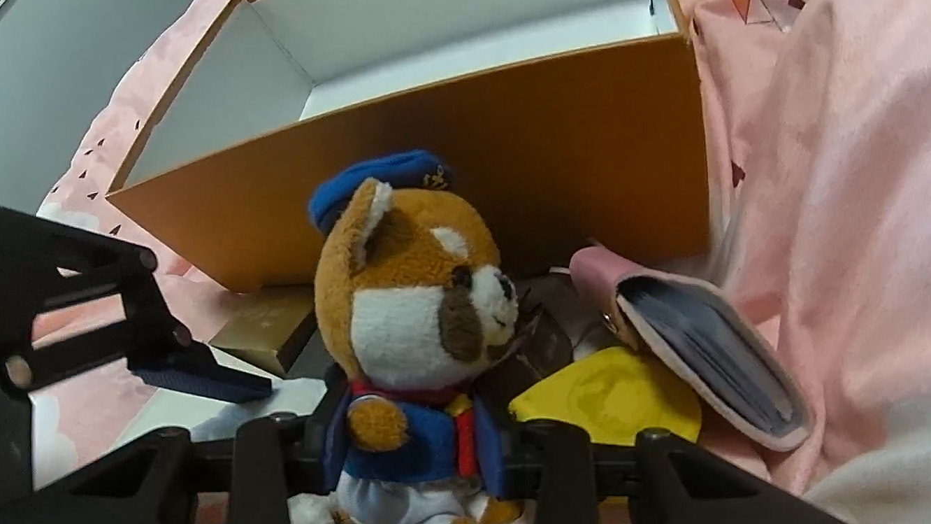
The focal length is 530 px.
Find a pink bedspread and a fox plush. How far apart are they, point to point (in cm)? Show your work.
Pink bedspread: at (844, 126), depth ≈ 12.1 cm
Fox plush: at (414, 296), depth ≈ 11.9 cm
Offset in the image plane ≈ 14.8 cm
Depth offset = 12.1 - 11.9 = 0.2 cm
Total distance = sqrt(offset in the image plane^2 + depth offset^2) = sqrt(14.8^2 + 0.2^2) = 14.8 cm
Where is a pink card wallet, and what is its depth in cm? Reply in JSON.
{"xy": [677, 319], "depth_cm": 13.5}
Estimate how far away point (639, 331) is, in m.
0.142
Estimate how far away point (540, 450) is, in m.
0.089
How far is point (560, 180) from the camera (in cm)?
19.2
